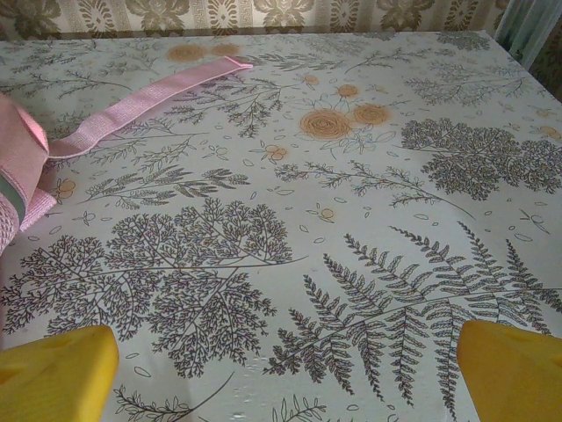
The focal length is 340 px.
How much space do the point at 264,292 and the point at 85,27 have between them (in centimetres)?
39.5

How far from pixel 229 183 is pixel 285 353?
0.118m

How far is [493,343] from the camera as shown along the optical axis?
0.080m

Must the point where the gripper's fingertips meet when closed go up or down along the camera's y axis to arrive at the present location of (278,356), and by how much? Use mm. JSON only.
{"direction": "down", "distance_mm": 33}

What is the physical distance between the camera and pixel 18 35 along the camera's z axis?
0.391 meters

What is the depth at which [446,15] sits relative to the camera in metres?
0.407

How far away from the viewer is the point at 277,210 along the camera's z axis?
8.56 inches

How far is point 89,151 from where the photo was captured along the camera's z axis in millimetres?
254

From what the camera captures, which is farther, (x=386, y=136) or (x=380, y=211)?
(x=386, y=136)

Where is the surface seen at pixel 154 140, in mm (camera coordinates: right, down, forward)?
(-99, -54, 261)

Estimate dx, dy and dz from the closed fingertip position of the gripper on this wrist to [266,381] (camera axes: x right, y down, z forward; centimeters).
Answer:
(-0.9, 4.1, 5.9)

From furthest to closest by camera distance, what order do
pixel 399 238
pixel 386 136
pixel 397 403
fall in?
pixel 386 136, pixel 399 238, pixel 397 403

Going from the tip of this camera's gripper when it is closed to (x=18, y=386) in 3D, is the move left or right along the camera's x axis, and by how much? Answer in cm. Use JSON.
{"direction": "left", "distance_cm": 5.0}

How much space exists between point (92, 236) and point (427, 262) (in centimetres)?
19.6

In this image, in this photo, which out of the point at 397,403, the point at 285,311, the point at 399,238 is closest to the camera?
the point at 397,403

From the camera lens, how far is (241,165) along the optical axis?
244 mm

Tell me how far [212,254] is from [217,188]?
5.2 cm

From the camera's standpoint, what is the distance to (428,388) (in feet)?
0.496

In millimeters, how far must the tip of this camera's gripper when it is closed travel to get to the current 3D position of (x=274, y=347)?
75

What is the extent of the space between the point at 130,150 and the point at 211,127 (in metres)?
0.063

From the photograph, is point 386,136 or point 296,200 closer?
point 296,200

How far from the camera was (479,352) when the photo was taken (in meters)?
0.085

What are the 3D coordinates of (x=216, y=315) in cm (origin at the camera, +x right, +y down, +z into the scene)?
(-3.4, 5.3, 17.2)

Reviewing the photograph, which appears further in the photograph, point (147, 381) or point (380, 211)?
point (380, 211)

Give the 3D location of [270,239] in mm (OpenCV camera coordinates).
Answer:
(-7, 17, 203)

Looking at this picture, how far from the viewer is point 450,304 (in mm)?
177

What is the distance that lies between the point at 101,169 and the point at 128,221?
57 millimetres
